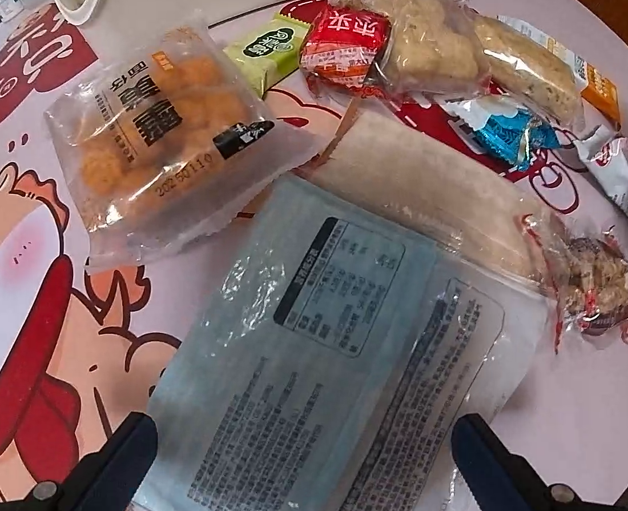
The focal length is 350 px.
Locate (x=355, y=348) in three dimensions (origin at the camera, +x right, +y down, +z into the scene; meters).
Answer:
(0.013, 0.029, 0.106)

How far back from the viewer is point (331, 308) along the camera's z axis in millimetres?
111

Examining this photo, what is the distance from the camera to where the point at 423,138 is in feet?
0.518

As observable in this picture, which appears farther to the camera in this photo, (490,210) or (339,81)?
(339,81)

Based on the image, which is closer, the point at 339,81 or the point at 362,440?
the point at 362,440

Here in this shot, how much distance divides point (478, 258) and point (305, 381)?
0.085 m

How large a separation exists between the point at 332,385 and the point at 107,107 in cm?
14.0

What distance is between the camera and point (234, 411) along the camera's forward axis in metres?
0.100

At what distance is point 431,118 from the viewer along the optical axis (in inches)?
7.08

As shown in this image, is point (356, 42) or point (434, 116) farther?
point (434, 116)

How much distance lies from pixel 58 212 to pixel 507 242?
22.3cm

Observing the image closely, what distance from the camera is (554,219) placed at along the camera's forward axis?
0.147 m

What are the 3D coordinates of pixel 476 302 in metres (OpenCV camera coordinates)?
(0.056, 0.014, 0.111)

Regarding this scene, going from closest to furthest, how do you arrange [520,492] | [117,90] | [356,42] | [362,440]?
[520,492] < [362,440] < [117,90] < [356,42]

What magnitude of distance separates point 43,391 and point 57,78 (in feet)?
0.797

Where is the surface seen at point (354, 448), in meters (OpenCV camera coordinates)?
(0.013, 0.058, 0.095)

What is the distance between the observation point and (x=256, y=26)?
0.211m

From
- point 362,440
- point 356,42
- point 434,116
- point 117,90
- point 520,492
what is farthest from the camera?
point 434,116

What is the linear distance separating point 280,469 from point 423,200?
0.116 meters

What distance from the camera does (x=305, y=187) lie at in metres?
0.137

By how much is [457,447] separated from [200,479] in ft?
0.278

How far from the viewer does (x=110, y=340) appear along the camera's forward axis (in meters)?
0.132

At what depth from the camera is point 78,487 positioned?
5.5 centimetres
